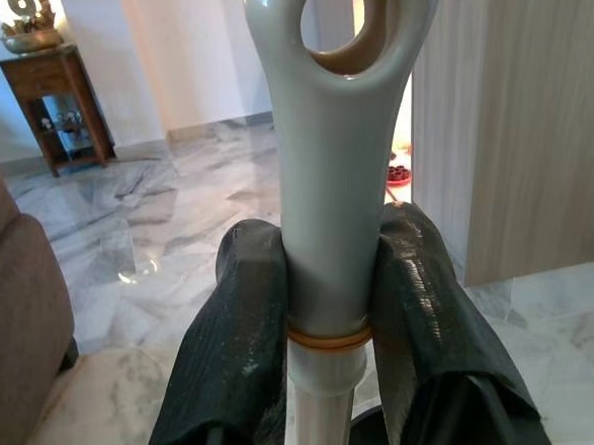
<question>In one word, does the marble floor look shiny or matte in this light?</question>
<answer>Shiny</answer>
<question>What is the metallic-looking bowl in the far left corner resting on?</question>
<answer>A wooden stand</answer>
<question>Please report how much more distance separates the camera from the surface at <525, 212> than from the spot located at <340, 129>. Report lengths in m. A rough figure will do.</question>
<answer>Looks like 1.01 m.</answer>
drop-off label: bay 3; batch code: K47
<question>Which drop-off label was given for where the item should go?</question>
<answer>Bay 3</answer>
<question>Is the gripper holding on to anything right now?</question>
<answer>Yes, its dark fingers are around a pale grey handle with a hole at the top.</answer>
